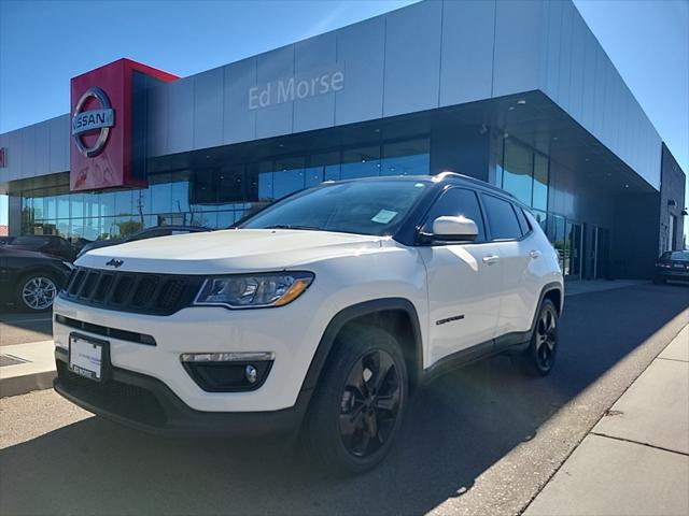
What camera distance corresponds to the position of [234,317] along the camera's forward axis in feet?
7.79

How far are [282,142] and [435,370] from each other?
13228mm

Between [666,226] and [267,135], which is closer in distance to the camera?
[267,135]

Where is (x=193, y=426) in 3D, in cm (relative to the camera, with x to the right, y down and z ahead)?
(-69, 77, 237)

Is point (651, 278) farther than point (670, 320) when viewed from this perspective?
Yes

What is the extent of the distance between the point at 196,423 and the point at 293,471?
0.80 meters

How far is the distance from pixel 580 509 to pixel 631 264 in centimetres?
3043

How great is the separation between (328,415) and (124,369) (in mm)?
1035

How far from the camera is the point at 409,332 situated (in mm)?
3186

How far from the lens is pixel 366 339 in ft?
9.25

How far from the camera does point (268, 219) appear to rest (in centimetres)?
408

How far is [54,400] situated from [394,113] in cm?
989

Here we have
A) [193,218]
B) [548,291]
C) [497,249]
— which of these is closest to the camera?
[497,249]

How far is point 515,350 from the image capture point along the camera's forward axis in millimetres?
4637

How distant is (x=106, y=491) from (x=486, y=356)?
9.14ft

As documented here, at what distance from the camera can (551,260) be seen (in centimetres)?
544

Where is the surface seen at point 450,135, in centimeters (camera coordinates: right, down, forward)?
(280, -323, 1368)

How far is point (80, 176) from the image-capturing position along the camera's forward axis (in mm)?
20594

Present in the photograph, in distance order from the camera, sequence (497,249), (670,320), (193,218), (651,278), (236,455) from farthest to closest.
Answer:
(651,278), (193,218), (670,320), (497,249), (236,455)

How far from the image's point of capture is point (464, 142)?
44.3 feet

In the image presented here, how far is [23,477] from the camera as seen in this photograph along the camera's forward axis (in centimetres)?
284

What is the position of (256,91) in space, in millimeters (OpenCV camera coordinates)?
(-2510, -4759, 14805)

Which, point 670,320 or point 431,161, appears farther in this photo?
point 431,161
